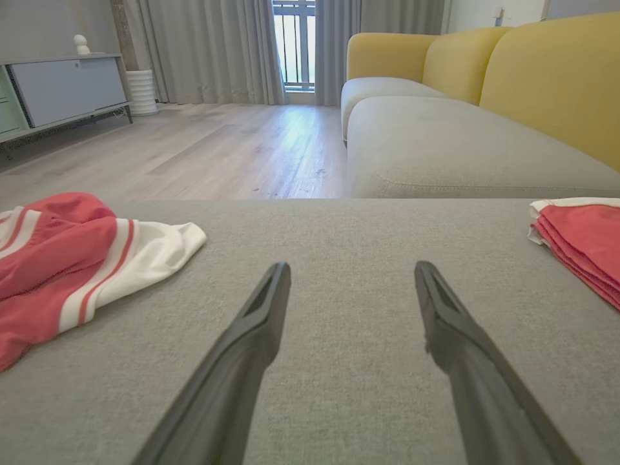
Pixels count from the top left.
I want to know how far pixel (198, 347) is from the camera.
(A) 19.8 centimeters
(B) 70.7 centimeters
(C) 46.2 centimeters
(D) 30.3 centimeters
(A)
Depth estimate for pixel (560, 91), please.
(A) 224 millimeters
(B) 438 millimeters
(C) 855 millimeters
(C)
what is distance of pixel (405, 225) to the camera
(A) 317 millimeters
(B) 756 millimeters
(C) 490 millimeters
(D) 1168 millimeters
(A)
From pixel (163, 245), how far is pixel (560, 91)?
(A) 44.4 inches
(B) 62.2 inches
(A)
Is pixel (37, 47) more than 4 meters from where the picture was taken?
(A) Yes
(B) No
(B)
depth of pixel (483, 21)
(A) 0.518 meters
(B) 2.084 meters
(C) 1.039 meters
(B)
